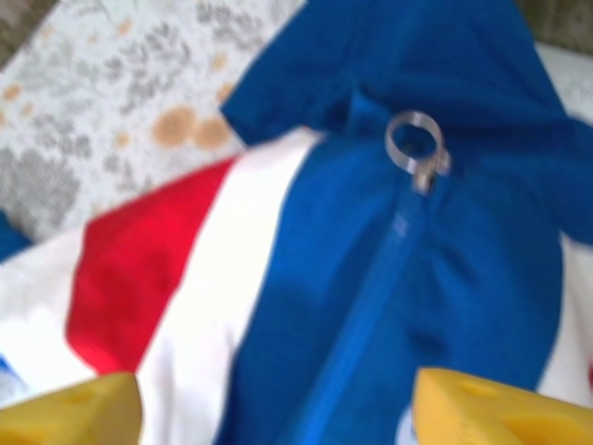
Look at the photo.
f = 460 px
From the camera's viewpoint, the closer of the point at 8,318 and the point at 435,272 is the point at 435,272.
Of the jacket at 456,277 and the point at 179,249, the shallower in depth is the jacket at 456,277.
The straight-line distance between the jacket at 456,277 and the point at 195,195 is 13.9 centimetres.
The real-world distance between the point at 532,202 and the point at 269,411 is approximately 15.4 centimetres.
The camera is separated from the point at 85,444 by 6.6 centimetres.
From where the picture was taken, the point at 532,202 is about 17.4 centimetres away.
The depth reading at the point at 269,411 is 22.9 centimetres.
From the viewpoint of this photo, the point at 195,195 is 24.6 centimetres away.
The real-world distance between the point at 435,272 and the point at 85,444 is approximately 13.9 centimetres.
